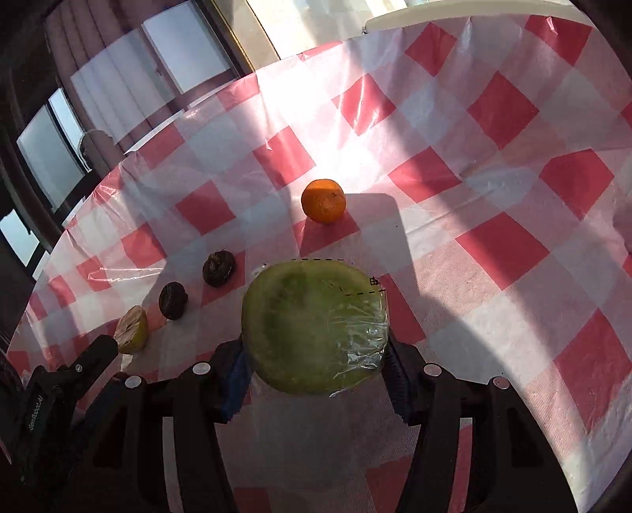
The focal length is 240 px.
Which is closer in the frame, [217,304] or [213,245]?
[217,304]

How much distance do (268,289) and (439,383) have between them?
76mm

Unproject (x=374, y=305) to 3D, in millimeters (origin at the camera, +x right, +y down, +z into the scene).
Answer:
(23, 18, 97)

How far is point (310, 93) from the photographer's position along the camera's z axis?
0.233 m

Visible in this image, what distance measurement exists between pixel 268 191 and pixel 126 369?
0.275m

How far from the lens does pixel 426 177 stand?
207 millimetres

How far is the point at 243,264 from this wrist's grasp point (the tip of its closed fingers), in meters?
0.124

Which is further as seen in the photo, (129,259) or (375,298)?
(129,259)

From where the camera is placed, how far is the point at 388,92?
0.210m

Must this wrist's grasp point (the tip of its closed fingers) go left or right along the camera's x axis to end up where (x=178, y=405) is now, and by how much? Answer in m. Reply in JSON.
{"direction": "left", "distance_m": 0.041}

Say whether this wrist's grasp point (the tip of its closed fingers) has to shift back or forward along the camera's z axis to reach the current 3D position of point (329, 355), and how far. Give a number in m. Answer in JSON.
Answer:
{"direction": "back", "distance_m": 0.043}

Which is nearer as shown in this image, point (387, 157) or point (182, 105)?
point (387, 157)

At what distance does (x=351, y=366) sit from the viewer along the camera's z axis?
0.085 metres

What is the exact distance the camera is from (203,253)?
28.1cm

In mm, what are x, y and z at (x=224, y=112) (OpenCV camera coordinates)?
(-108, -176, 231)

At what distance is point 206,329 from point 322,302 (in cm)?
13.4

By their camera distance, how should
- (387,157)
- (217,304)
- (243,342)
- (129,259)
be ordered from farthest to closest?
(129,259) > (387,157) > (217,304) > (243,342)

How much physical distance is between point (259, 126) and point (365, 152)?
0.125 metres

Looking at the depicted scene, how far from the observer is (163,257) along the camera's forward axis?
295 mm

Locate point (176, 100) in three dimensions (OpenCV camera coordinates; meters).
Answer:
(-0.339, -0.393, 0.419)

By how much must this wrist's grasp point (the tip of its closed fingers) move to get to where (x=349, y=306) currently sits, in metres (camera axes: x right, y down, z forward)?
(0.012, -0.019, -0.033)

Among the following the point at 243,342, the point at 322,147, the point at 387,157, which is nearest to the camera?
the point at 243,342

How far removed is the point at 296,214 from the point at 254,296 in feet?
0.537

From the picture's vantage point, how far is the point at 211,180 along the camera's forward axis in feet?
0.873

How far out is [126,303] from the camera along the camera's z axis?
0.961 feet

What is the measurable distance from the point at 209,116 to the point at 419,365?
1.004 feet

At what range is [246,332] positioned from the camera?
9.4 cm
